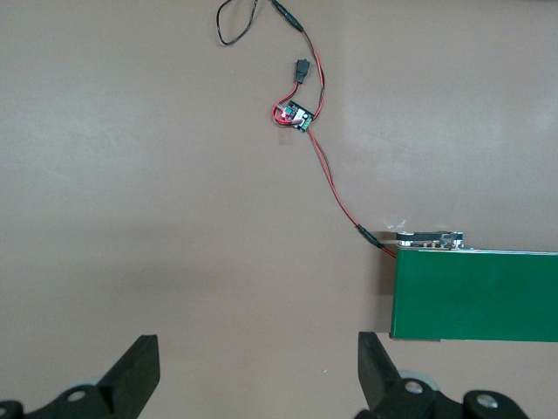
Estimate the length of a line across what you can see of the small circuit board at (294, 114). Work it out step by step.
Physical size ≈ 5.2 cm
Endpoints: (284, 108), (310, 124)
Apparent size = √((310 - 284)² + (124 - 108)²) = 31 px
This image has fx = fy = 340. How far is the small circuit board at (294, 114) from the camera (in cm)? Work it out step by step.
Distance from the camera = focal length × physical size / apparent size = 340 × 5.2 / 31 = 57.0 cm
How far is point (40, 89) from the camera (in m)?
0.57
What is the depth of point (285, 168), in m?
0.59
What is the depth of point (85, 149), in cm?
58.2
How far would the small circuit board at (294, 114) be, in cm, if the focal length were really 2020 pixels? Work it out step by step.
Distance from the camera = focal length × physical size / apparent size = 2020 × 5.2 / 31 = 338.8 cm
